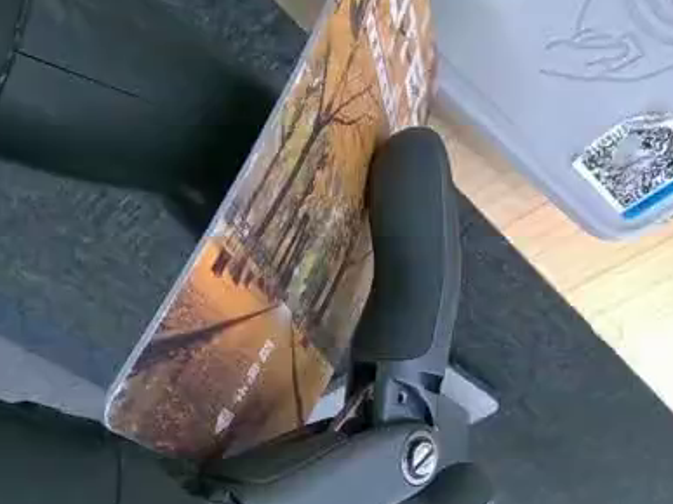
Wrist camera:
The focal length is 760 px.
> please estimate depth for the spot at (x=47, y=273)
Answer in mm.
Around 1236 millimeters
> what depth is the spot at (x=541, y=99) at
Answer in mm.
Around 154 millimeters
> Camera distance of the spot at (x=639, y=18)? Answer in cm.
Around 14.2 centimeters
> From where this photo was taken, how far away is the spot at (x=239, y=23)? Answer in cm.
Around 96.8 centimeters
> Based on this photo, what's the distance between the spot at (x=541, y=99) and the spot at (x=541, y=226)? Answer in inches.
Around 2.7 inches
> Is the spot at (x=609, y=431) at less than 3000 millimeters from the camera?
Yes
